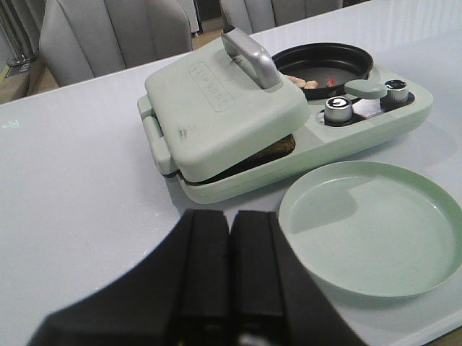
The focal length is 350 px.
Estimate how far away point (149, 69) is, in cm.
85.5
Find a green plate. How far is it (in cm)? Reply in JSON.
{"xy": [372, 227], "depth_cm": 38.1}
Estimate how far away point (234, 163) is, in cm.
39.4
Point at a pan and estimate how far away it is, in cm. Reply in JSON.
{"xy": [337, 63], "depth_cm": 59.4}
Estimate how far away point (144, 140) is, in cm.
60.4
